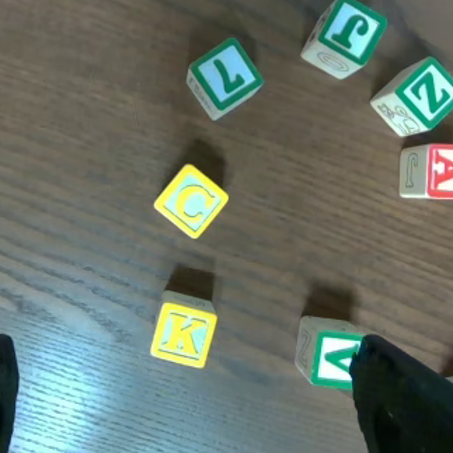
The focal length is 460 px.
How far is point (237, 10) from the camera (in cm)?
27.4
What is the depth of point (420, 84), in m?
0.25
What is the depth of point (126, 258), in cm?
27.2
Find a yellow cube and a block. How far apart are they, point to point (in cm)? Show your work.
Yellow cube: pixel (192, 201), depth ~ 24.3 cm
Block: pixel (338, 48), depth ~ 24.5 cm
Gap across the image ~ 11.4 cm
Depth gap = 24.5 - 24.3 = 0.2 cm
Distance = sqrt(gap across the image**2 + depth gap**2) = sqrt(11.4**2 + 0.2**2) = 11.4 cm
